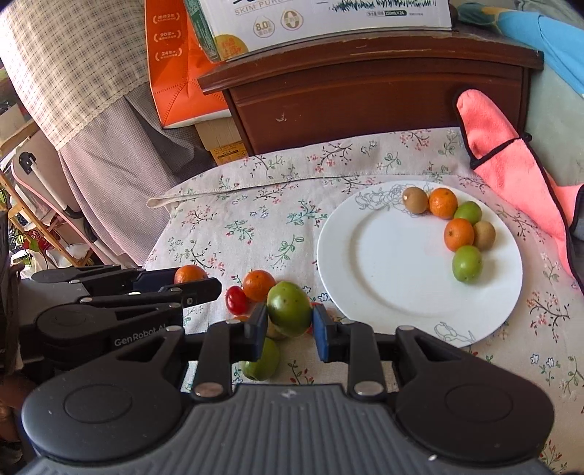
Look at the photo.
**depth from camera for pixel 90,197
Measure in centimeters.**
About 51 centimeters

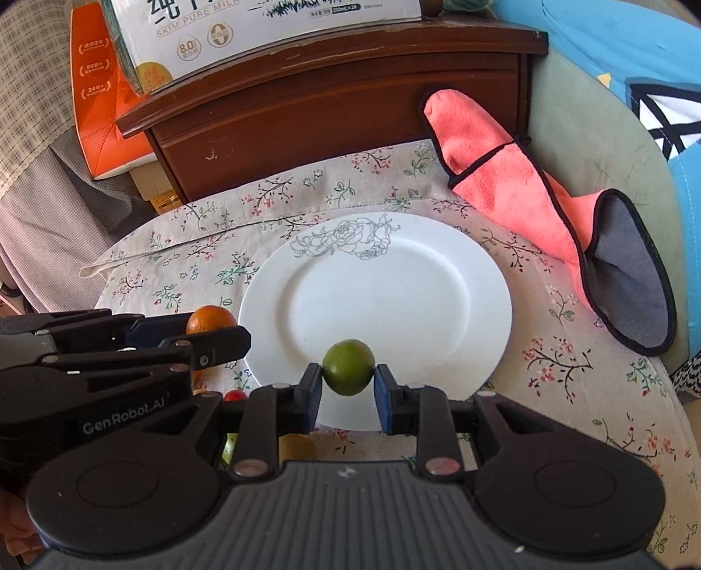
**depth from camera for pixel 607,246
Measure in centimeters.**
About 21 centimeters

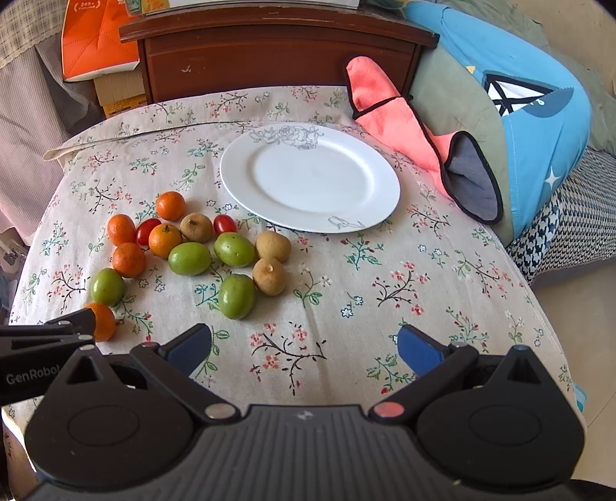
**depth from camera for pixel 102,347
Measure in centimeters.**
About 19 centimeters

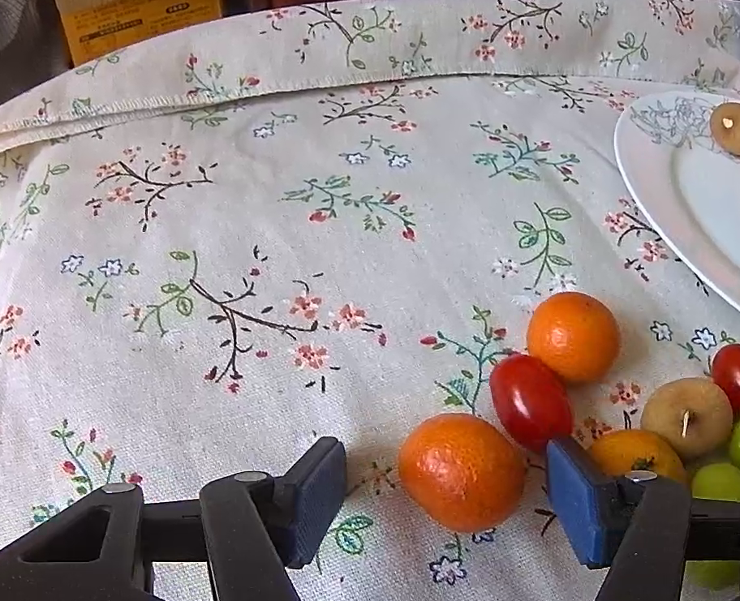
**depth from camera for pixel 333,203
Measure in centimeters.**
About 24 centimeters

